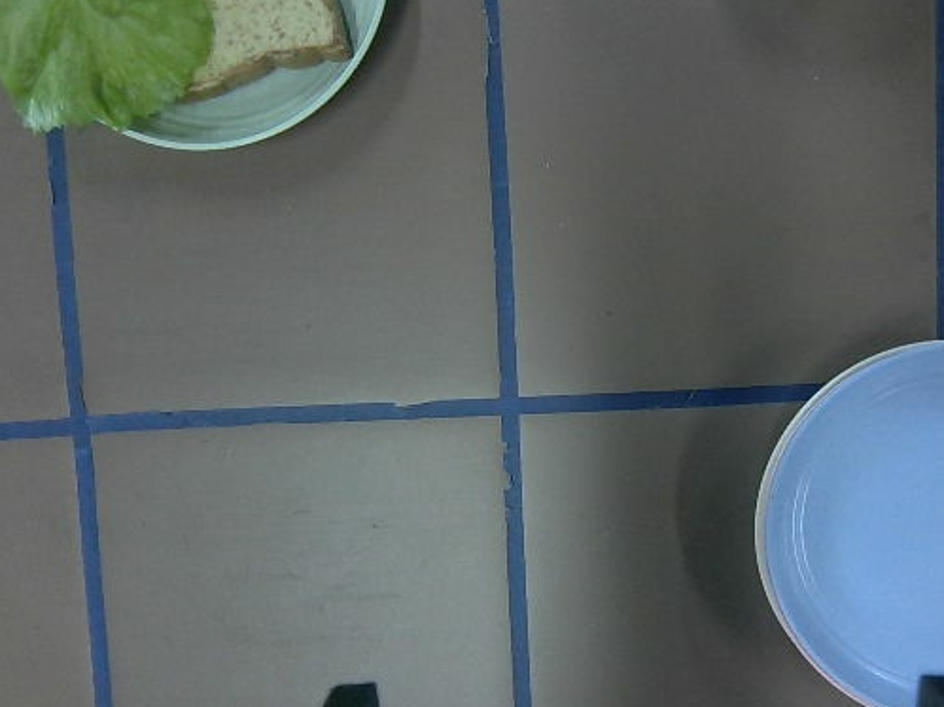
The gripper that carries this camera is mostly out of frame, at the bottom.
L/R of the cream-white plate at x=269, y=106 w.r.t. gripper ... left
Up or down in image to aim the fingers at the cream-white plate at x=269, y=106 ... up
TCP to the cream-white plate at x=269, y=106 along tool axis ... 334 millimetres
